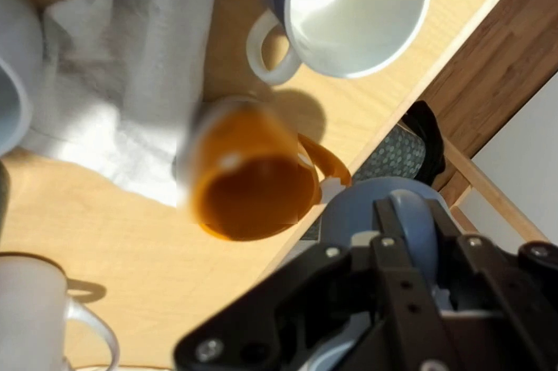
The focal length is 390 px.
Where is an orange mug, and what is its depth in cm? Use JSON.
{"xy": [254, 176], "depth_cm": 31.5}
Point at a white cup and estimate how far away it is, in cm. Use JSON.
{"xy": [352, 30], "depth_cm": 24.4}
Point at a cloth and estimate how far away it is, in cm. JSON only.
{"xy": [124, 38], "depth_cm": 22.6}
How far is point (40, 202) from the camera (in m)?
0.308
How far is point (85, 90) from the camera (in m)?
0.239
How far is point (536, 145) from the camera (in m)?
1.845
